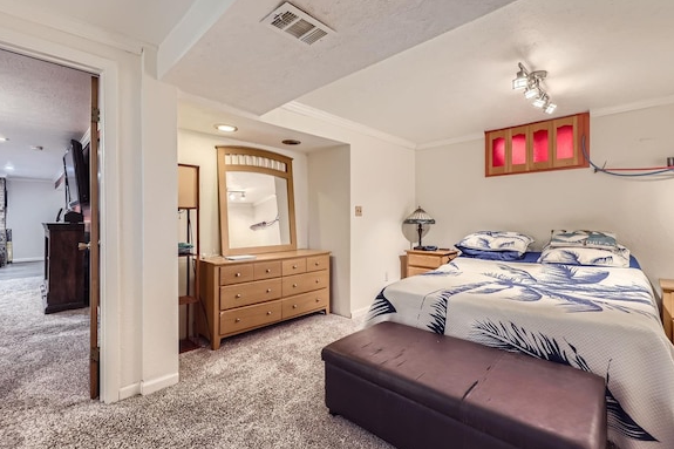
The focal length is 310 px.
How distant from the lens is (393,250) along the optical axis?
4318 millimetres

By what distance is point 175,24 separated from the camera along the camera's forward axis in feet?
6.07

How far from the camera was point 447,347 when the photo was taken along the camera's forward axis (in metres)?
1.76

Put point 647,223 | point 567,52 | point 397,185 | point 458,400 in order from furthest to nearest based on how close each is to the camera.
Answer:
point 397,185, point 647,223, point 567,52, point 458,400

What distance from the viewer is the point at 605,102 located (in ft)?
10.2

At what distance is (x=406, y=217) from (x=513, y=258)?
1.56m

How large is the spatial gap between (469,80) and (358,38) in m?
1.35

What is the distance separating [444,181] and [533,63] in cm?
219

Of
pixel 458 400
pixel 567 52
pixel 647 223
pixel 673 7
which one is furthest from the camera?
pixel 647 223

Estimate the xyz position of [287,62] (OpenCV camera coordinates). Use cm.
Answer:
(-31, -100, 191)

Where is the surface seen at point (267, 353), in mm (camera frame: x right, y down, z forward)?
(-599, 1112, 2641)

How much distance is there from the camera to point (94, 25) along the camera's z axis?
5.99 feet

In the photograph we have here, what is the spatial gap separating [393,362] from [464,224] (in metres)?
3.12

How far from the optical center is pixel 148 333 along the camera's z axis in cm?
205

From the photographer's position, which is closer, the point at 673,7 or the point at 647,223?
the point at 673,7

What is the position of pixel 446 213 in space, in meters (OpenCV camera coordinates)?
(1.54, -0.15, 4.41)

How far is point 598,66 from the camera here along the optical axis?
236 cm

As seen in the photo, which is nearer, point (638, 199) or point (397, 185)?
point (638, 199)

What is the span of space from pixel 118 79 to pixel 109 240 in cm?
104

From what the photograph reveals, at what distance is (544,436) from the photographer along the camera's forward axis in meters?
1.09

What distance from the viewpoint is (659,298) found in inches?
118

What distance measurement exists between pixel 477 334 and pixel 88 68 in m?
2.87

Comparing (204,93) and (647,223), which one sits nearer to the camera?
(204,93)
